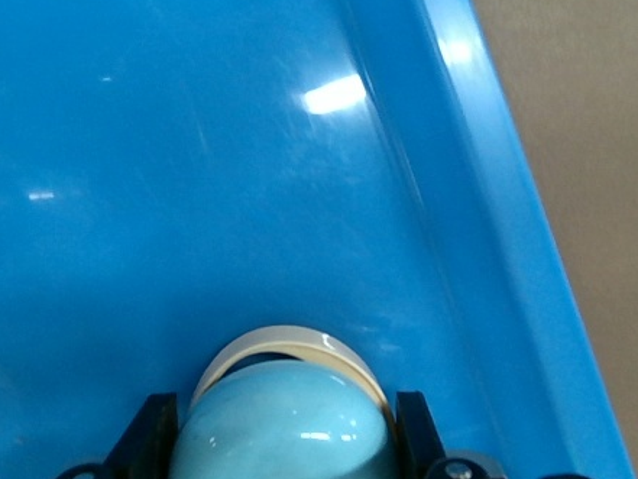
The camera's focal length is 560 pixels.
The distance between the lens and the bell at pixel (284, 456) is 12.3 centimetres.
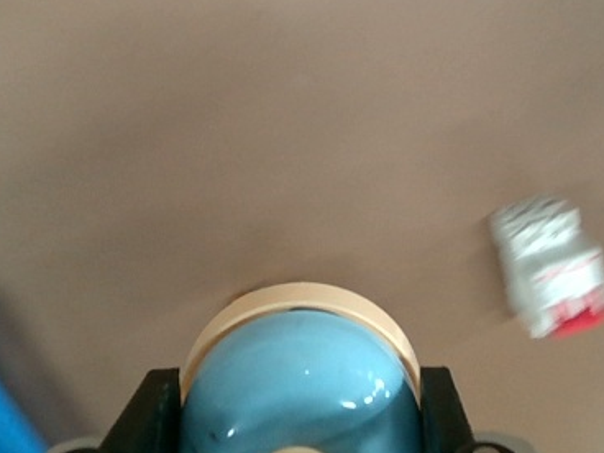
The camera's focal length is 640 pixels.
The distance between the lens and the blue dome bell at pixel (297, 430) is 13.9 centimetres.
